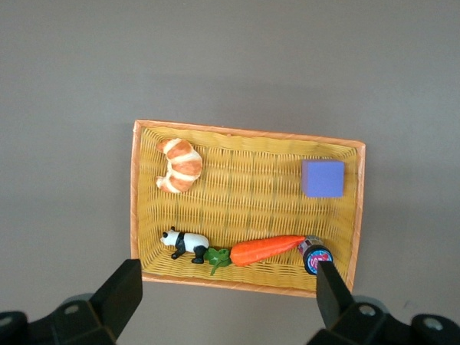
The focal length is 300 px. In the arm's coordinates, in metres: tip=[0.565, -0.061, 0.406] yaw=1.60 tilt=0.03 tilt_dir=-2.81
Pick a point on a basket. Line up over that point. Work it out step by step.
Basket: pixel (246, 197)
Where the gripper would land: (244, 185)
Error right in the picture ≈ 0.002 m
Error up in the picture ≈ -0.023 m
Picture right, in the arm's axes = (cos(yaw), sin(yaw)) = (cos(1.60), sin(1.60)) = (-0.029, 1.000)
Picture up, in the arm's axes = (-sin(yaw), cos(yaw)) = (-1.000, -0.029)
Move = error right × picture right + error up × picture up = 0.002 × (-0.029, 1.000) + (-0.023) × (-1.000, -0.029) = (0.023, 0.003) m
Goal = tip + move = (0.565, -0.061) + (0.023, 0.003) = (0.588, -0.058) m
Length of the move = √(0.023² + 0.003²) = 0.023 m
Lined up to begin with (within 0.02 m)? 0.023 ≥ 0.02, so no
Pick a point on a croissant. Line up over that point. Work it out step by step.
Croissant: pixel (185, 162)
Where the gripper would land: (244, 185)
Error right in the picture ≈ -0.102 m
Error up in the picture ≈ 0.049 m
Picture right, in the arm's axes = (cos(yaw), sin(yaw)) = (cos(1.60), sin(1.60)) = (-0.029, 1.000)
Picture up, in the arm's axes = (-sin(yaw), cos(yaw)) = (-1.000, -0.029)
Move = error right × picture right + error up × picture up = -0.102 × (-0.029, 1.000) + 0.049 × (-1.000, -0.029) = (-0.046, -0.103) m
Goal = tip + move = (0.565, -0.061) + (-0.046, -0.103) = (0.519, -0.164) m
Length of the move = √((-0.046)² + (-0.103)²) = 0.113 m
Lined up to begin with (within 0.02 m)? 0.113 ≥ 0.02, so no
